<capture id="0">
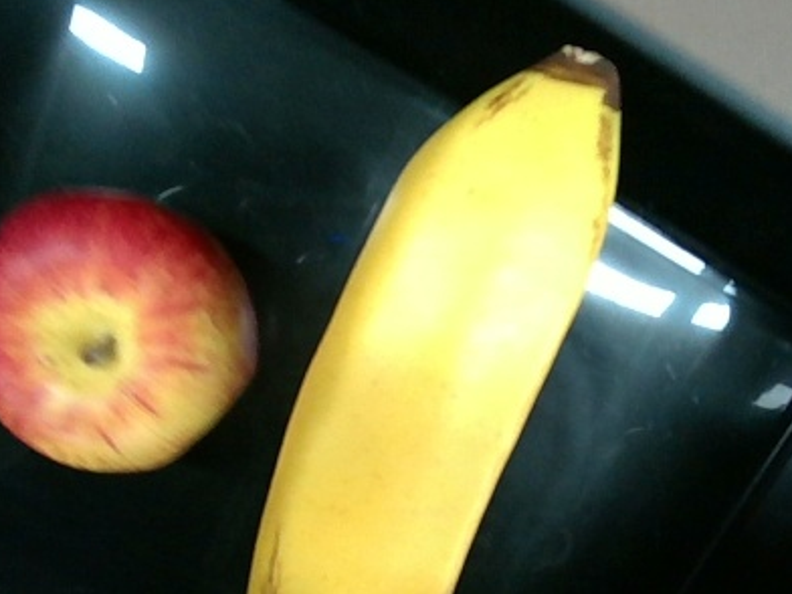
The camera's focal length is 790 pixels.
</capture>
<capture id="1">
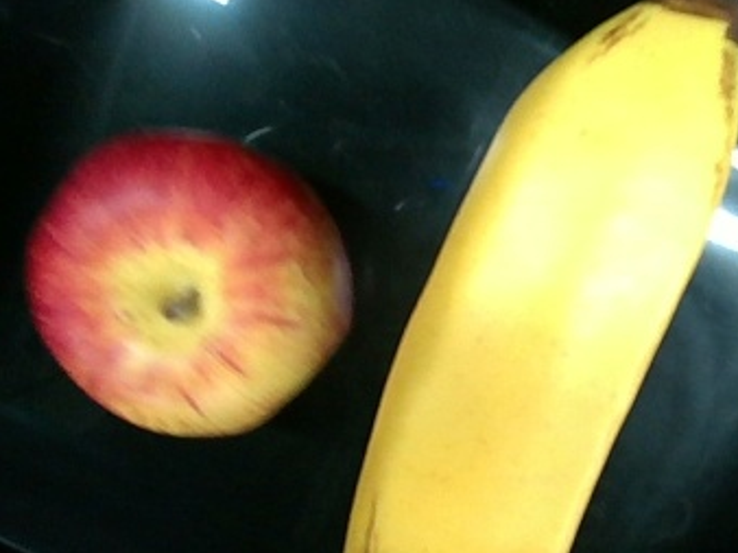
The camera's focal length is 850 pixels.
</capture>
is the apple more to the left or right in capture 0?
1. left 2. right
1

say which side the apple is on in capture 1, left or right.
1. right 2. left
2

